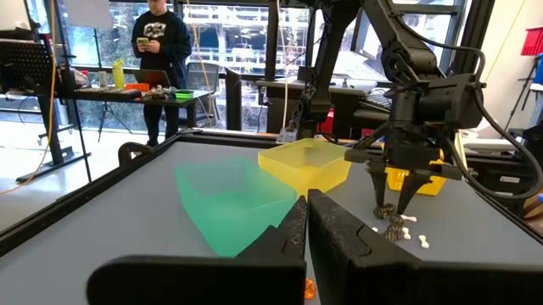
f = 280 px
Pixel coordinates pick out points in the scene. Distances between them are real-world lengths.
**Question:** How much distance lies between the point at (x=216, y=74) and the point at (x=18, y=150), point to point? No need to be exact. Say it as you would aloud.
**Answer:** Two hundred twenty-one centimetres

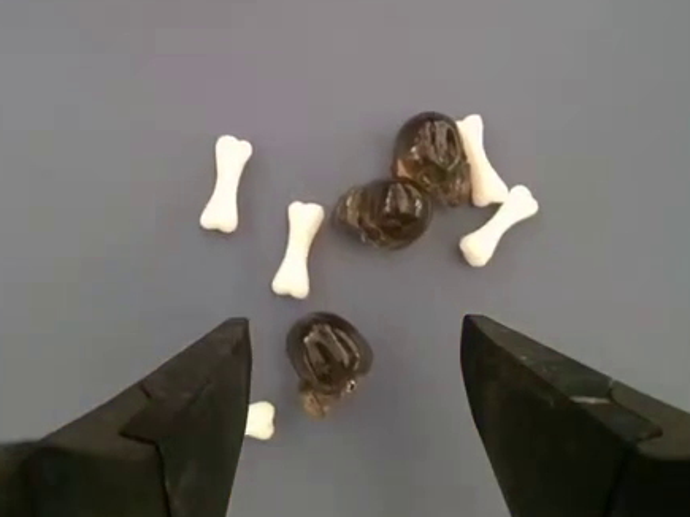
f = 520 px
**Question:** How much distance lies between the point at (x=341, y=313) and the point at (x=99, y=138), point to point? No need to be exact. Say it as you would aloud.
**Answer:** Eight centimetres

